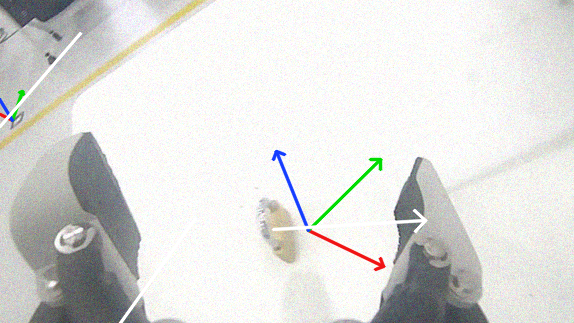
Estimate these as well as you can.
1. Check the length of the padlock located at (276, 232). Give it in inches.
2.2 inches
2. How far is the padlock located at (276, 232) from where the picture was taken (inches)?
9.7 inches
